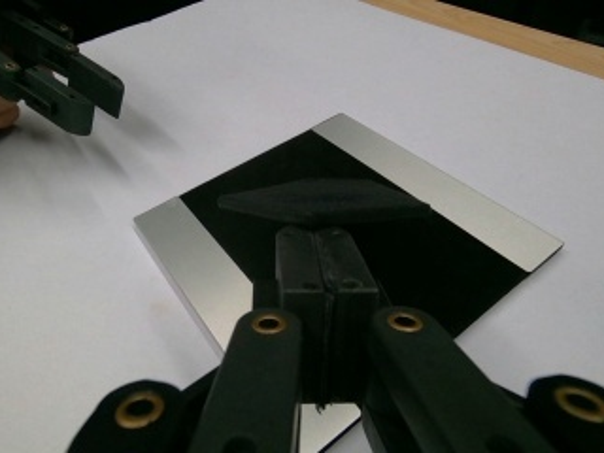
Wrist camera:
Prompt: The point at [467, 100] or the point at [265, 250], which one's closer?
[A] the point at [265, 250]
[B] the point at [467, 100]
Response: A

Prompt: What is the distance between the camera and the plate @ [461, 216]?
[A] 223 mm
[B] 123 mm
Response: A

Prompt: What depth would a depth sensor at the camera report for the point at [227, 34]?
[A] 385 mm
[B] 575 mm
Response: A

